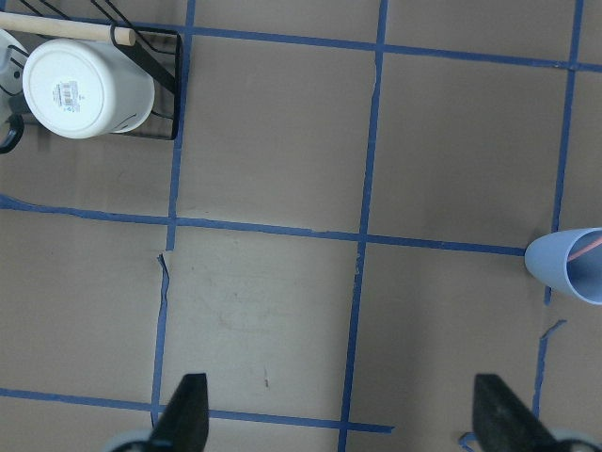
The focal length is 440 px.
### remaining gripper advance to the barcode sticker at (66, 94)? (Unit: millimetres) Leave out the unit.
251

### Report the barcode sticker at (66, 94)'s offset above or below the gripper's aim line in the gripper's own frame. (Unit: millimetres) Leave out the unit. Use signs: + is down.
-150

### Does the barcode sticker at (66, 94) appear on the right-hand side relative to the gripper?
Nope

